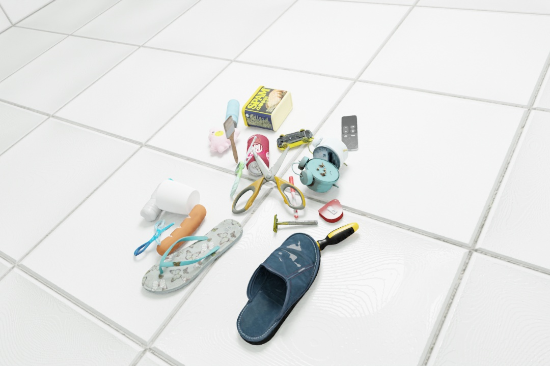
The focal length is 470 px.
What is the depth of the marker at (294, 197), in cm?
117.8
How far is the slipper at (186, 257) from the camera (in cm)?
109.1
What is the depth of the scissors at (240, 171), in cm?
121.5
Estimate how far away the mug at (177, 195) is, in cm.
122.8
